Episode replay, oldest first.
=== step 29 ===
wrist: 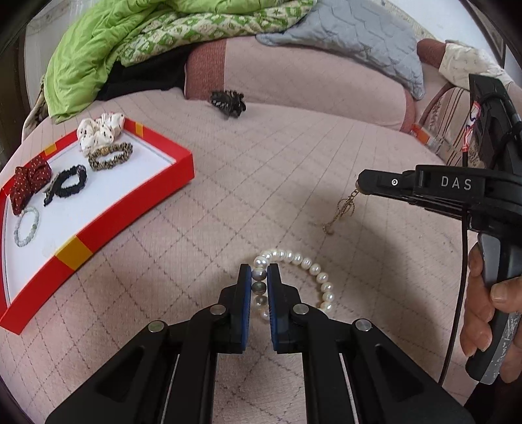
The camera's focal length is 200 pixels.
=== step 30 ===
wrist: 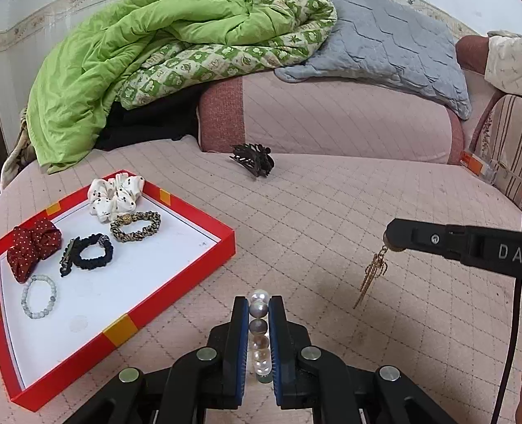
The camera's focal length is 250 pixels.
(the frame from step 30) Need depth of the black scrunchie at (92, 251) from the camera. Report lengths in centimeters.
24.6 cm
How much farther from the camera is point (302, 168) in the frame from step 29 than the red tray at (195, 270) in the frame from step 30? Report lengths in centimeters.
4.7 cm
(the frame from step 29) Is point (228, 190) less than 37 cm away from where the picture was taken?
Yes
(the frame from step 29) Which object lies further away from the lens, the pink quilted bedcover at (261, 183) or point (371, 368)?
The pink quilted bedcover at (261, 183)
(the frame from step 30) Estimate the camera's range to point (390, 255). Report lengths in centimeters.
28.5 cm
